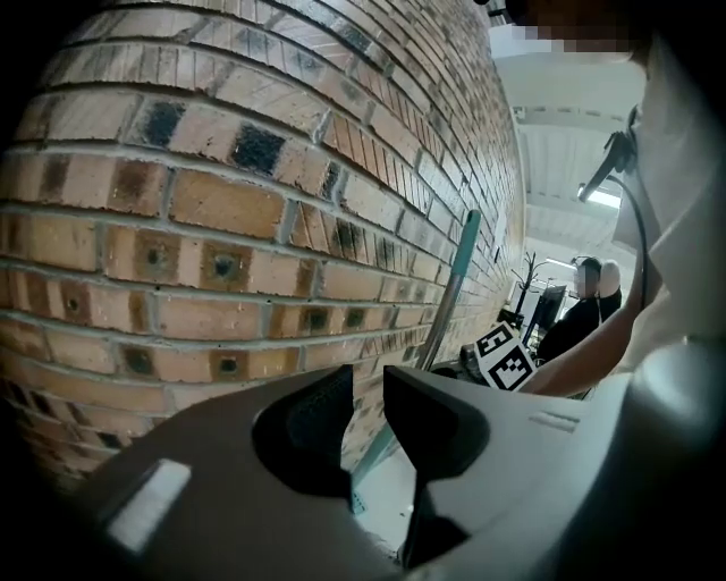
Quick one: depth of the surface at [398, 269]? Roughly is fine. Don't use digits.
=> thirty-one centimetres
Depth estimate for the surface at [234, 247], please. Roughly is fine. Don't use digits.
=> fourteen centimetres
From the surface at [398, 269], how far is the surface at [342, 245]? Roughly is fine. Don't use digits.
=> thirteen centimetres
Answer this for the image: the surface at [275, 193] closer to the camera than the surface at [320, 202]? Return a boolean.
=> true
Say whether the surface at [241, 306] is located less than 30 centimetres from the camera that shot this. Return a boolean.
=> true
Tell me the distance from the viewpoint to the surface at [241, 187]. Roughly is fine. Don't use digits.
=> thirteen centimetres
